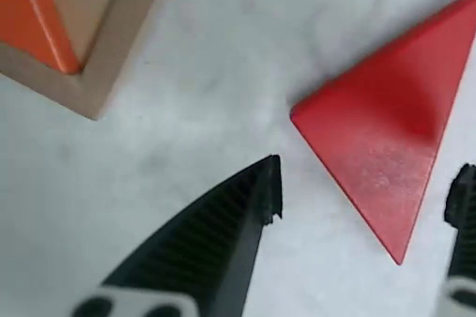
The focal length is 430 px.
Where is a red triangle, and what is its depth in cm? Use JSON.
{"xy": [390, 137], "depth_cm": 15.0}
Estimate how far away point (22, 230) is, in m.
0.161
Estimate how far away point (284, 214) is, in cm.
16.3
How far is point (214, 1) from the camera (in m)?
0.139
